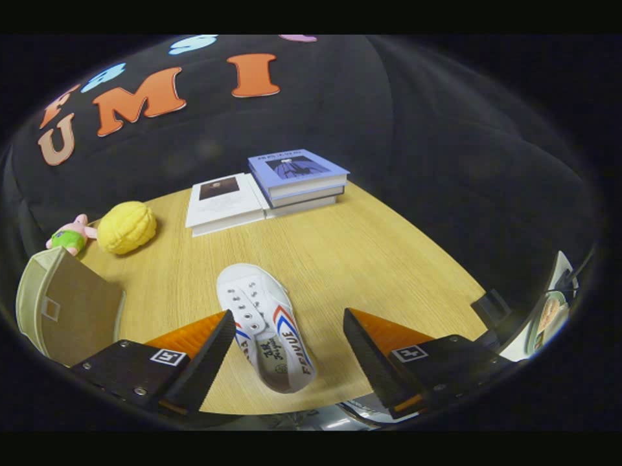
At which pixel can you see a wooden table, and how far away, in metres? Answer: (373,259), 0.33 m
